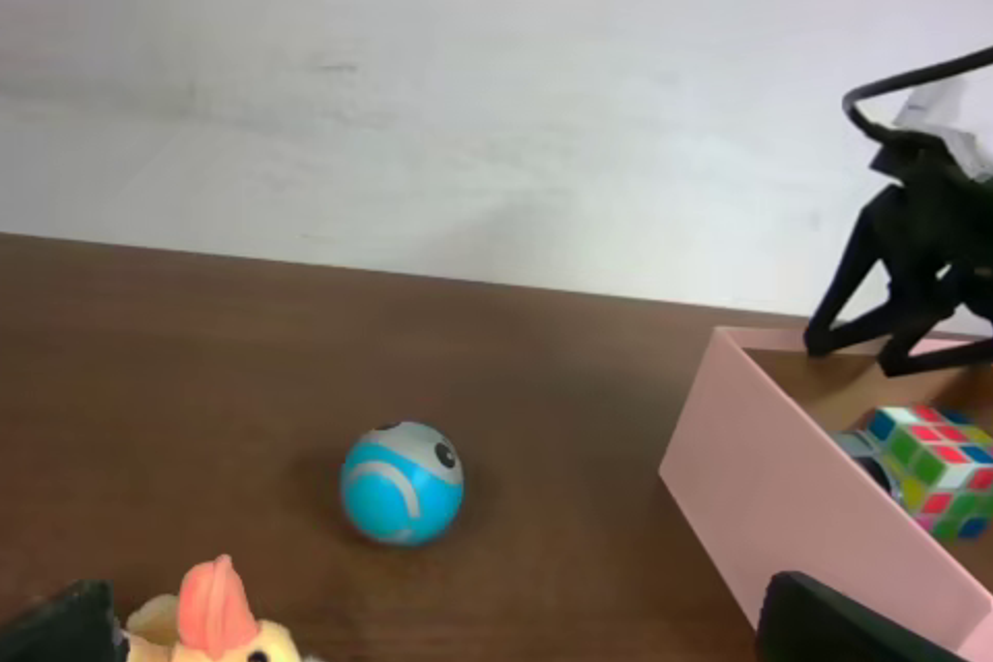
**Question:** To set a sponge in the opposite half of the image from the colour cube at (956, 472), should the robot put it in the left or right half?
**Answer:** left

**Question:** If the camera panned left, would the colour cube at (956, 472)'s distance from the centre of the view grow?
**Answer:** yes

